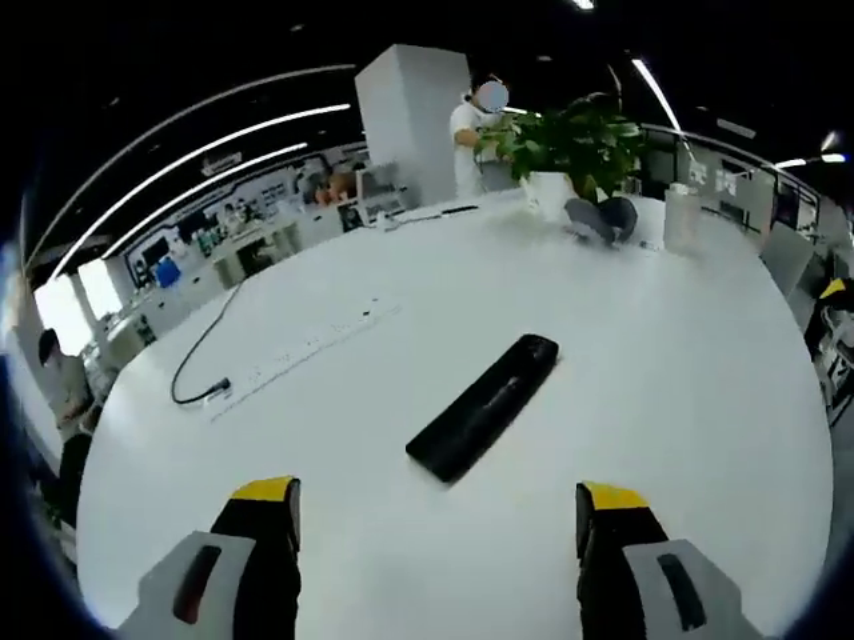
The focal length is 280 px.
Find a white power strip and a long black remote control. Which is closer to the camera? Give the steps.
White power strip: at (300, 350), depth ≈ 31.1 cm
Long black remote control: at (483, 408), depth ≈ 19.3 cm
Comparison: 19.3 < 31.1
Answer: long black remote control
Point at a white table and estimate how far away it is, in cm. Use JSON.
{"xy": [667, 400], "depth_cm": 17.2}
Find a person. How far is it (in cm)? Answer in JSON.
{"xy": [470, 127], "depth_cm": 102.4}
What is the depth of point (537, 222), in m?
0.614
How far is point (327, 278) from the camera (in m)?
0.501
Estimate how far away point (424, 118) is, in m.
2.177
